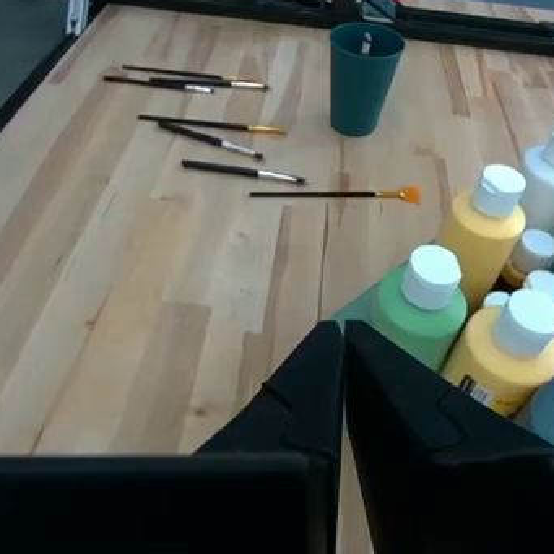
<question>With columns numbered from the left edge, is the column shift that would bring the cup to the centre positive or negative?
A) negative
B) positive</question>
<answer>A</answer>
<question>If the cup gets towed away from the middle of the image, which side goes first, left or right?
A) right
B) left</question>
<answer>A</answer>
